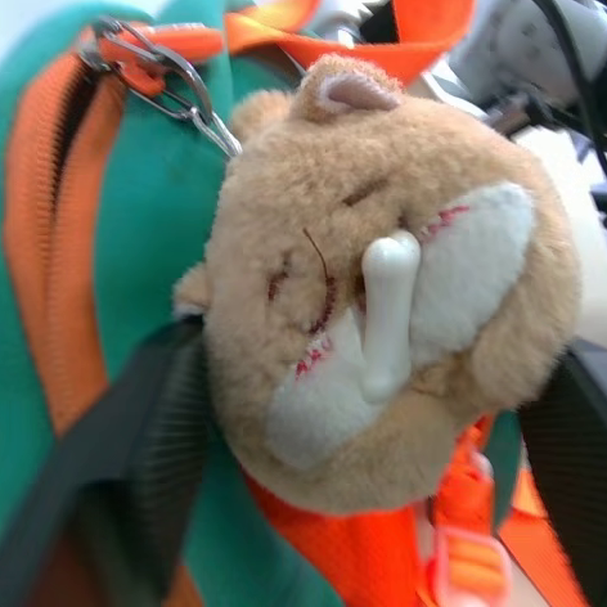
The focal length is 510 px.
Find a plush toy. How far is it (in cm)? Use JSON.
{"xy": [383, 288], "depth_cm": 7.5}
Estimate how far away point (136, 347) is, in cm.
7.9
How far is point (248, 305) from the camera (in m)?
0.080
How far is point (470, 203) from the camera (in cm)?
7.7
